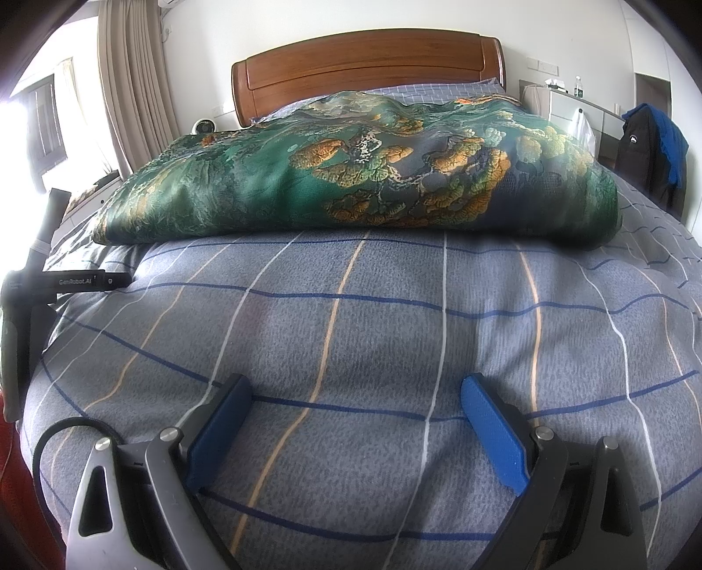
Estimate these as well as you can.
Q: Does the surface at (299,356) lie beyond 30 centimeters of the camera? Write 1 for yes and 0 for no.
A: 0
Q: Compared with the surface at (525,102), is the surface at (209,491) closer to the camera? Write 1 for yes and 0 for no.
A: 1
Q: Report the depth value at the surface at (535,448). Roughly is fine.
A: About 6 centimeters
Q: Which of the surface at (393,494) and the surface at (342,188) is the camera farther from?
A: The surface at (342,188)
